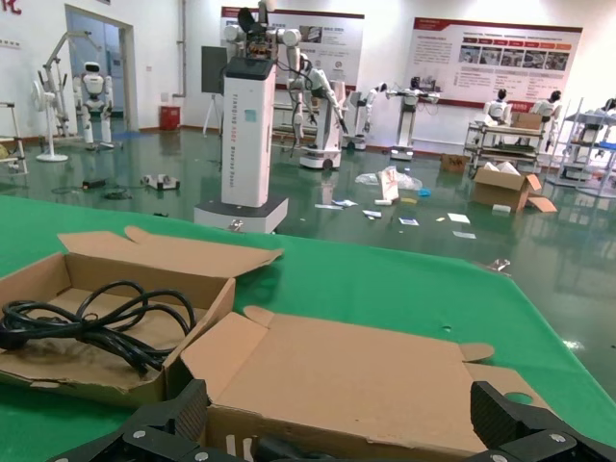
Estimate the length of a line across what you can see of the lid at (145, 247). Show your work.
Physical span ≈ 31.1 cm
Edge pixels: (61, 234), (261, 265)
Span in the image = √((261 − 61)² + (265 − 234)²) = 202 px
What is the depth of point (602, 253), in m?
3.312
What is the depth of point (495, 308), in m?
0.592
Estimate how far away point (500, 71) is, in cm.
627.6
